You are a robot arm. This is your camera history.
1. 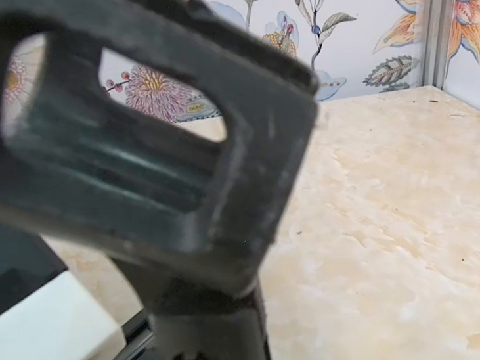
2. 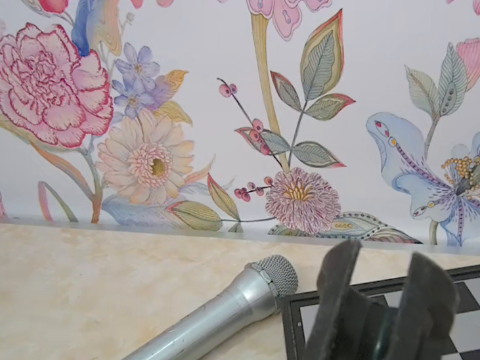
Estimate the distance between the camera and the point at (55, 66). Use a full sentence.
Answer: The estimated depth of the point at (55, 66) from the camera is 22.0 inches.
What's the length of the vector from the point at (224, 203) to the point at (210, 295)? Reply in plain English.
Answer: Straight-line distance, the point at (224, 203) to the point at (210, 295): 5.4 inches.
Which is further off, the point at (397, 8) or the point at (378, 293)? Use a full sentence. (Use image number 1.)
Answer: Between the point at (397, 8) and the point at (378, 293), the object deeper in the scene is the point at (397, 8).
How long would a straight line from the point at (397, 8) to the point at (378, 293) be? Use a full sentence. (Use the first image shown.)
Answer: Taking depth into account, the point at (397, 8) and the point at (378, 293) are 20.6 inches apart.
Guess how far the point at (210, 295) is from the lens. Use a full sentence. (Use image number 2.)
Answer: The estimated depth of the point at (210, 295) from the camera is 17.8 inches.
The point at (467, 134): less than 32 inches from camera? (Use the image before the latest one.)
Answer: Yes
